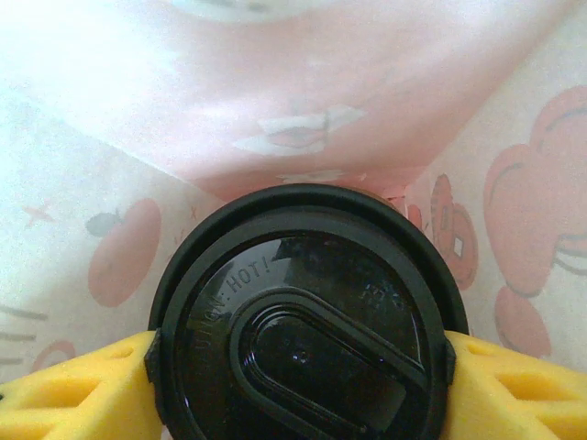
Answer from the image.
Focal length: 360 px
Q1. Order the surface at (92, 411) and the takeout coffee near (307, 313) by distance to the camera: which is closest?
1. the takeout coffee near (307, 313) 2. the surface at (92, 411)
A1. 2.

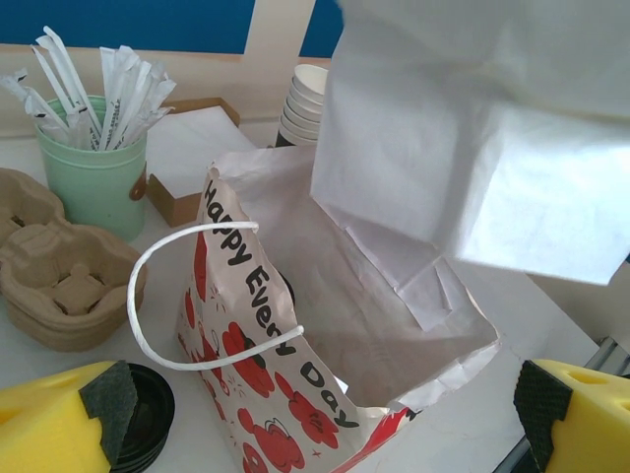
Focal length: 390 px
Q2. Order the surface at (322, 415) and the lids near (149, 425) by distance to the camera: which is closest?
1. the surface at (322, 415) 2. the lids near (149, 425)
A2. 1.

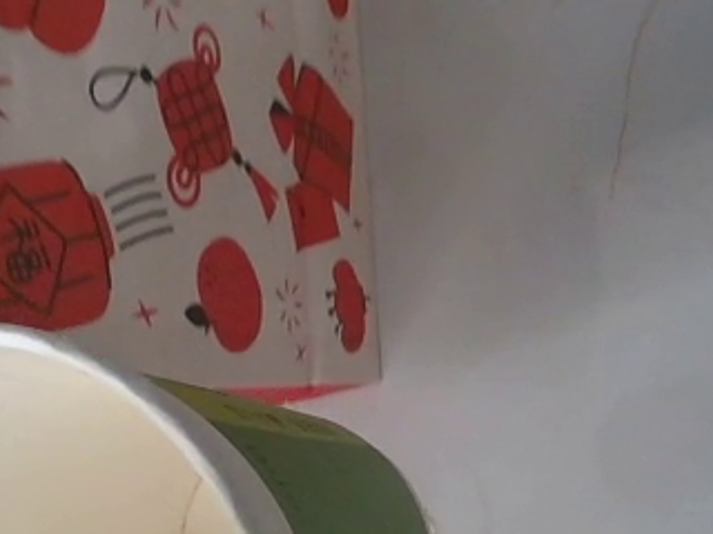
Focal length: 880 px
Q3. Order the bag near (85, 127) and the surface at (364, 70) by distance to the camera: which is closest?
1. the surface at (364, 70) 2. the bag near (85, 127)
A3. 2.

